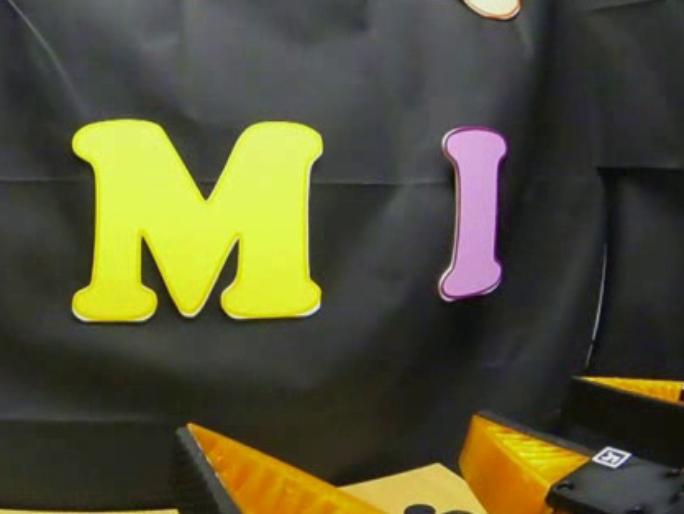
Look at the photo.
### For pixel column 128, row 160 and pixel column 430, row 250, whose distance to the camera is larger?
pixel column 430, row 250

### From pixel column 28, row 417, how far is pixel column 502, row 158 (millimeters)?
~835 millimeters

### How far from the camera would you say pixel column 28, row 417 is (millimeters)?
~565 millimeters

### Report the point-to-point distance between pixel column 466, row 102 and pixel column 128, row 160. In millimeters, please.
~541 millimeters

